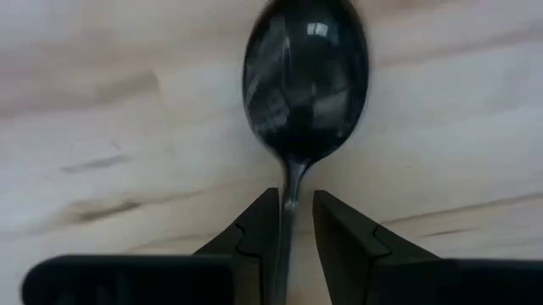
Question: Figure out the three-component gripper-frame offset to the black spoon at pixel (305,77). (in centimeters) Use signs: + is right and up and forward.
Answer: 0.1, 4.7, 0.2

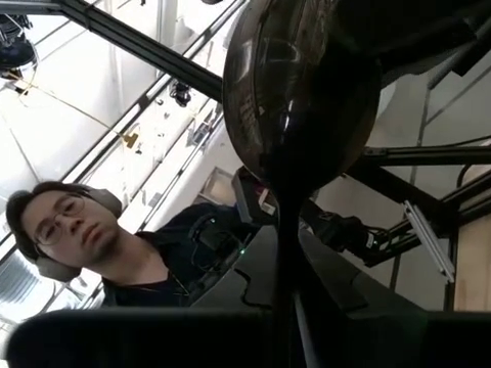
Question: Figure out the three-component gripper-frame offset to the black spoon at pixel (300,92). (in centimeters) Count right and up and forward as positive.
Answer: 0.2, 4.7, -0.3

